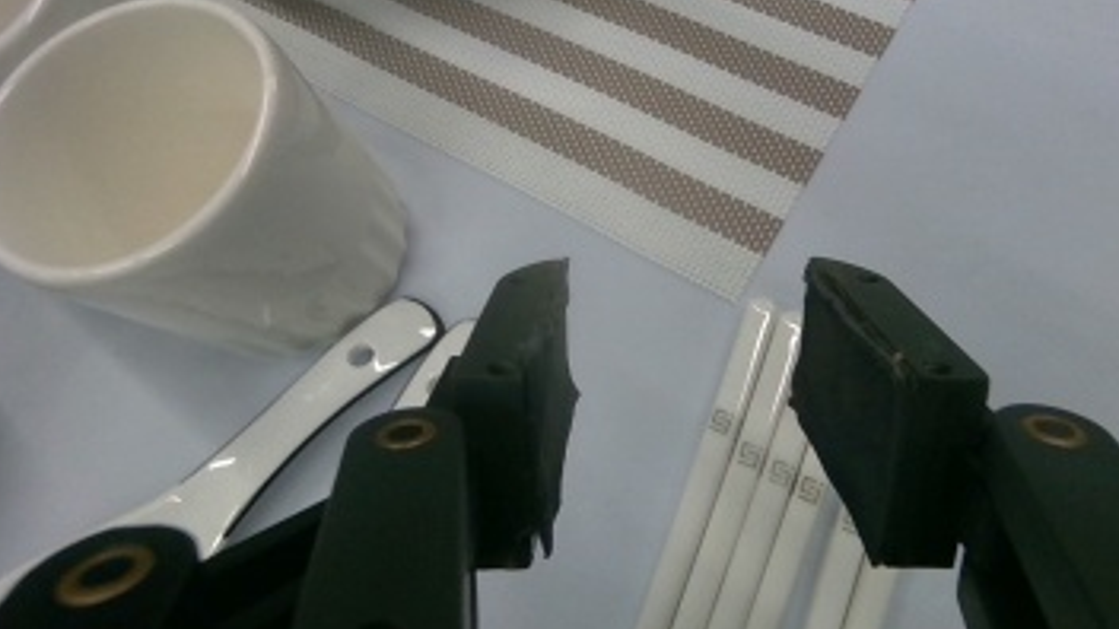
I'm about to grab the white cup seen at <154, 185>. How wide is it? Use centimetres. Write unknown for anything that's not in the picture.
5.6 cm
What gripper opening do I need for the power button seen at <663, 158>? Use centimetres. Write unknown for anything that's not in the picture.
unknown
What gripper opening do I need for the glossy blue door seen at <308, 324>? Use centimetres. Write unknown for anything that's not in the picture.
unknown
